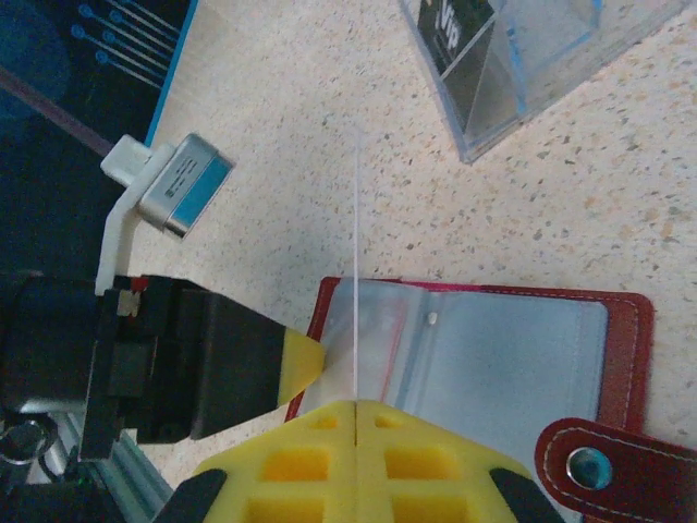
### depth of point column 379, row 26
roughly 28.2 centimetres

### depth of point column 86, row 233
roughly 68.1 centimetres

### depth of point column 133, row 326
roughly 16.1 centimetres

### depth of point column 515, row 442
roughly 14.0 centimetres

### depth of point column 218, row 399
roughly 17.2 centimetres

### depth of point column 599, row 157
roughly 15.4 centimetres

